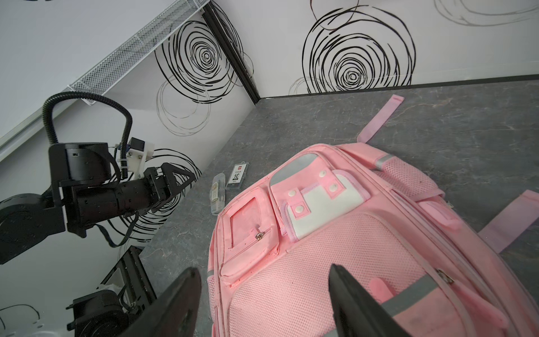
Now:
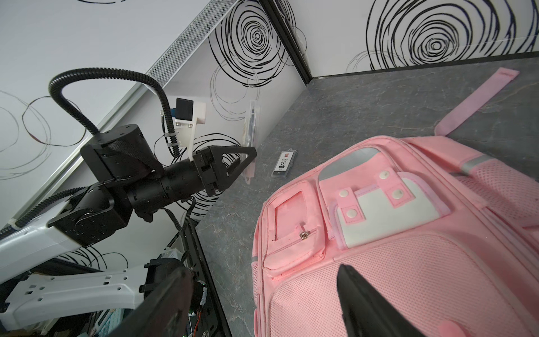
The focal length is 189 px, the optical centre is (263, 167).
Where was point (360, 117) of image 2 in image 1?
[303, 131]
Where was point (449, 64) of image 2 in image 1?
[362, 91]
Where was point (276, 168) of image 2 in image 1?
[230, 180]
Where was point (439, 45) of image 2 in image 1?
[354, 77]
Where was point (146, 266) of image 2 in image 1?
[68, 307]
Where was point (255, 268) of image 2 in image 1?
[212, 283]
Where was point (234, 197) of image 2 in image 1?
[185, 215]
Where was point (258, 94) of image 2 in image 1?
[209, 110]
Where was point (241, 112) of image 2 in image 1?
[191, 127]
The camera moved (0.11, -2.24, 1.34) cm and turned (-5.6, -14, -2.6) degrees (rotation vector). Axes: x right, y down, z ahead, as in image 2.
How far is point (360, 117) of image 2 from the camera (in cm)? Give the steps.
In image 1: (303, 131)
Lens distortion: small
With the camera's turn undone = (303, 131) rotated by (5.6, 14, 2.6) degrees = (359, 110)
Disparity in y = 110 - 117 = -7 px, too small to triangulate
Depth ~ 48.7 cm
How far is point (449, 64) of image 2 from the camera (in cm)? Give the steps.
In image 1: (362, 91)
Lens distortion: small, but non-square pixels can throw off triangulation
Depth ~ 42.7 cm
